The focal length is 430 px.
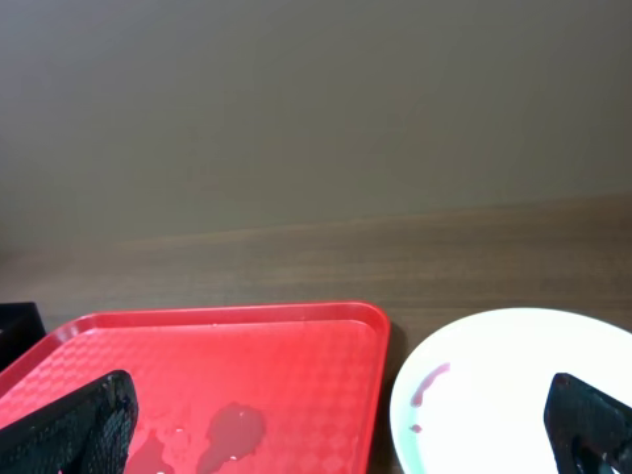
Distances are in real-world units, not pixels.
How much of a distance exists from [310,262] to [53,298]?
39.3 centimetres

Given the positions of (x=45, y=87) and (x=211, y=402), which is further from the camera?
(x=45, y=87)

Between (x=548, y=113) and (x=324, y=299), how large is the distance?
35.3 centimetres

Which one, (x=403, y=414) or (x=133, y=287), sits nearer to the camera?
(x=403, y=414)

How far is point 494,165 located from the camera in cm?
55.3

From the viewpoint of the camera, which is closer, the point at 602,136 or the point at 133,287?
the point at 602,136

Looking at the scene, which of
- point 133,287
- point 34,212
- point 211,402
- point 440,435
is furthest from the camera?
point 34,212

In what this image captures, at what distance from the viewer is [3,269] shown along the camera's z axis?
83.0 cm

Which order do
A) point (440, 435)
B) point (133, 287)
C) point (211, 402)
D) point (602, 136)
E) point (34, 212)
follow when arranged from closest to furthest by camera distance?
point (440, 435) < point (211, 402) < point (602, 136) < point (133, 287) < point (34, 212)

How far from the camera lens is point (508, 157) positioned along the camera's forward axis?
54.1 centimetres

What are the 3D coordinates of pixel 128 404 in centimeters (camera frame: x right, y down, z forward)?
(-4.0, 3.6, 9.4)

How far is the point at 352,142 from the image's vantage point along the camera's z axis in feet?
1.959

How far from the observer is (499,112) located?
0.519 metres

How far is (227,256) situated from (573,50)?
1.690ft

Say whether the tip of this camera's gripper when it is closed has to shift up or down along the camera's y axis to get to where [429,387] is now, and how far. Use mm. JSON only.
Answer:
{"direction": "down", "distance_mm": 76}

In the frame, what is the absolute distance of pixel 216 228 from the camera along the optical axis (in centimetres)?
74.2

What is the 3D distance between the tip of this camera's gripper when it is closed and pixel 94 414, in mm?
48

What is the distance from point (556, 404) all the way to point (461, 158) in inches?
20.23

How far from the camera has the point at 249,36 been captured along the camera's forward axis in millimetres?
569

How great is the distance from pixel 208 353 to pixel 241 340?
3.4 centimetres

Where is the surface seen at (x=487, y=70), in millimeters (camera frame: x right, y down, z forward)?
(208, -201, 501)

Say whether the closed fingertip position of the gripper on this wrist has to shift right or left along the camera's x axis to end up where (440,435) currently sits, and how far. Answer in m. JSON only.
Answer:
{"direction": "right", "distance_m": 0.077}

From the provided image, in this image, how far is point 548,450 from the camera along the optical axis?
25.2cm

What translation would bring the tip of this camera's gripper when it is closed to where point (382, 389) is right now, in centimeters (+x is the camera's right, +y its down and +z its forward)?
(4.7, 8.5, 23.9)

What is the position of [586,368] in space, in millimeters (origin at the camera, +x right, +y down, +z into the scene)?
(194, 94, 293)

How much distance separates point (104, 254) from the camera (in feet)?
2.523

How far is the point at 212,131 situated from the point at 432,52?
337 millimetres
